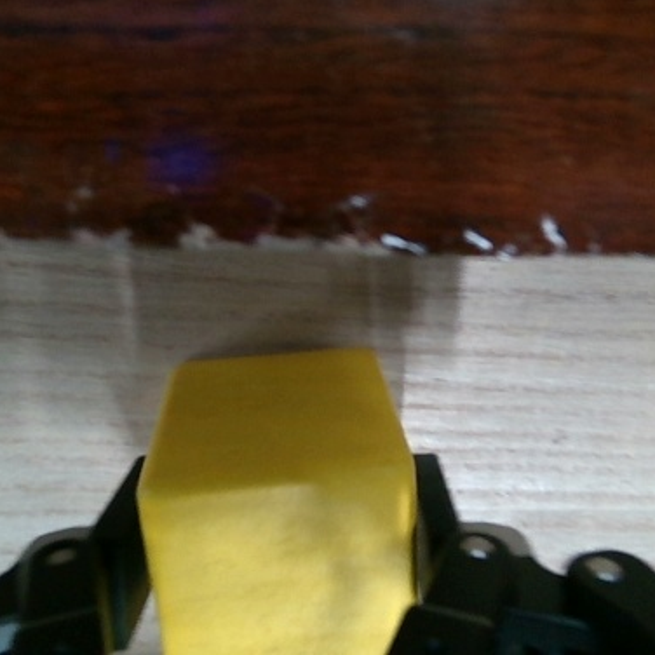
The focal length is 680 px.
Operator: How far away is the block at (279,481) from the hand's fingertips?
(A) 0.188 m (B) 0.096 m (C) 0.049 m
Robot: C
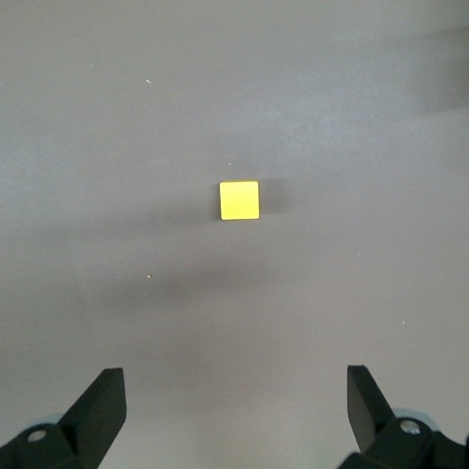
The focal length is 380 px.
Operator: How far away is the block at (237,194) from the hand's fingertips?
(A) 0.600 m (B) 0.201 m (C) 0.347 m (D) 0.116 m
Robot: C
